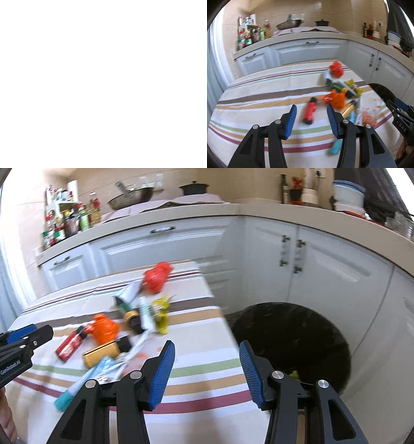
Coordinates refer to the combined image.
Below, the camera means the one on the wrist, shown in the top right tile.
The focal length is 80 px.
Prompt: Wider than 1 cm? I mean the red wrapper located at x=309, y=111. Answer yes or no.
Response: Yes

